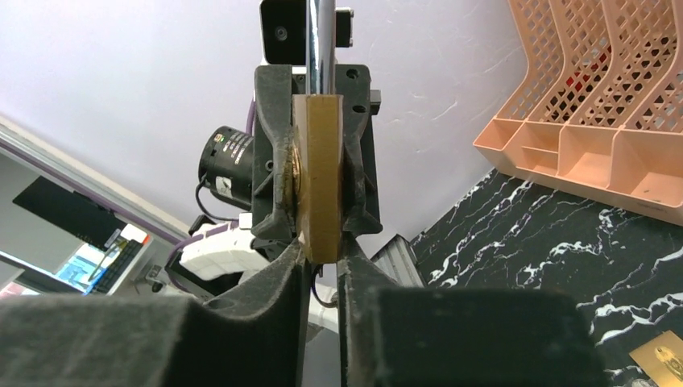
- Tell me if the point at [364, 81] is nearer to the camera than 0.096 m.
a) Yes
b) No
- b
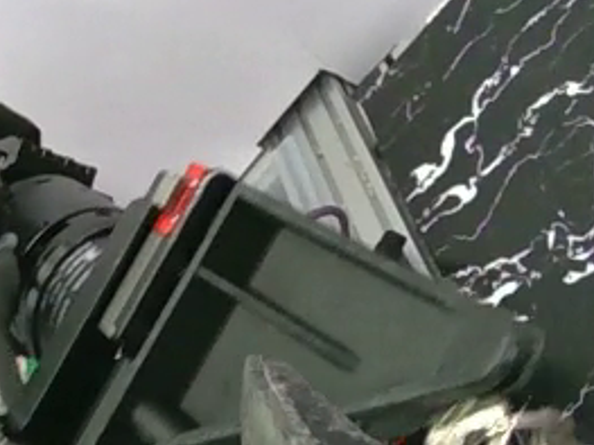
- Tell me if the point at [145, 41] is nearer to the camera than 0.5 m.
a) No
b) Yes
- a
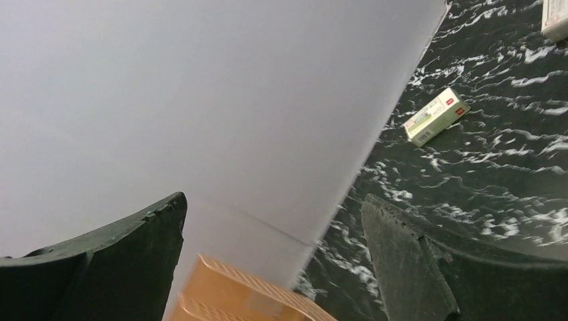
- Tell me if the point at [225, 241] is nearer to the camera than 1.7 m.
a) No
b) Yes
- b
